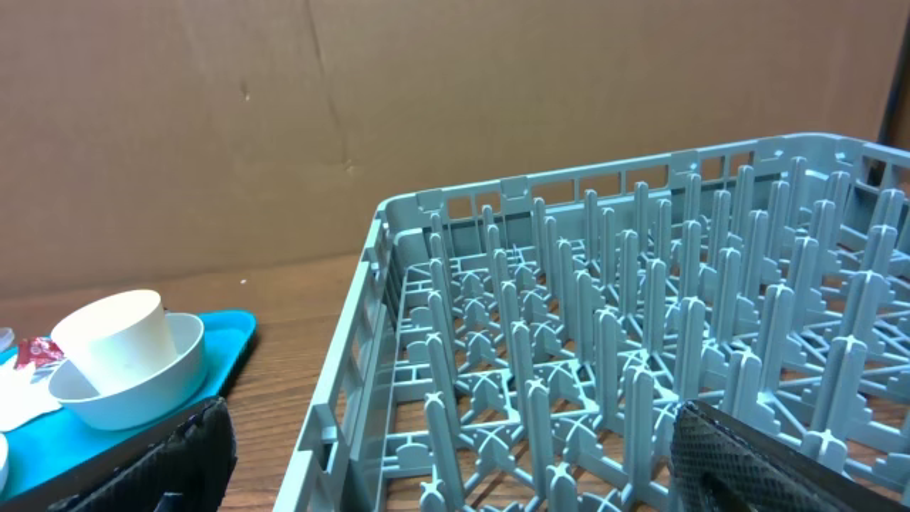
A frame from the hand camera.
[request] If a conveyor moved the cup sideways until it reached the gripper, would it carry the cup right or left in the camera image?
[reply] right
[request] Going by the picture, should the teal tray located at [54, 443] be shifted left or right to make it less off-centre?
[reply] right
